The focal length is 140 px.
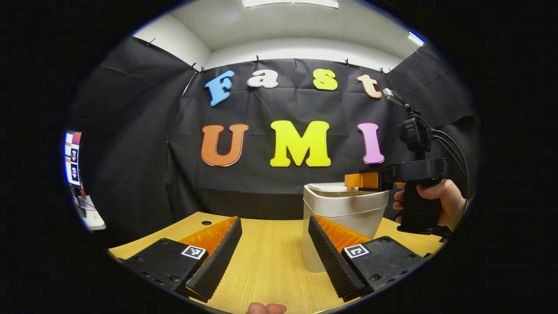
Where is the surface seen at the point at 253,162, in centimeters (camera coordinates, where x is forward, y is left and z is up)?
(74.8, 12.8, -2.2)

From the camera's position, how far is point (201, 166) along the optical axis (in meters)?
0.72

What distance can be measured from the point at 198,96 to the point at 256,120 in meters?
0.51

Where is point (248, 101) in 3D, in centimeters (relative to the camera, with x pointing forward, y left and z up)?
(79.1, 18.1, 41.2)

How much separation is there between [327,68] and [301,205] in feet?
3.62

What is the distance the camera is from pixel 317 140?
0.75m

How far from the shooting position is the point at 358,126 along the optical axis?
72.3 centimetres

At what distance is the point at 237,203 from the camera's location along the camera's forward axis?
706 millimetres

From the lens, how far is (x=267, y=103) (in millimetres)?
788

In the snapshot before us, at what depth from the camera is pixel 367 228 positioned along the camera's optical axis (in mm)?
219

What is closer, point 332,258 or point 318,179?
point 332,258

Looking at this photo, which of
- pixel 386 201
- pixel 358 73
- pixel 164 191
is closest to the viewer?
pixel 386 201

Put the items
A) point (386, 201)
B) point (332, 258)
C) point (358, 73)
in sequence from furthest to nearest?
1. point (358, 73)
2. point (386, 201)
3. point (332, 258)

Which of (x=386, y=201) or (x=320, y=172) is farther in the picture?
(x=320, y=172)

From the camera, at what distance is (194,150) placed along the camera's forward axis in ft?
2.41

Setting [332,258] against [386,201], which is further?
[386,201]

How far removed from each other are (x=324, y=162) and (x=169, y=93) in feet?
3.70

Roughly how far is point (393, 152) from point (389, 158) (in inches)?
2.29

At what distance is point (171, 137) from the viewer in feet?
2.26

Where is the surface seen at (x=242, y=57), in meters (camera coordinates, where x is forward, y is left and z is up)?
(0.839, 0.292, 0.969)

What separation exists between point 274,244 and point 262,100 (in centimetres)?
85.2

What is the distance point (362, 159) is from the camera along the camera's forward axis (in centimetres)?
70.1

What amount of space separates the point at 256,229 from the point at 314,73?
1.14 metres
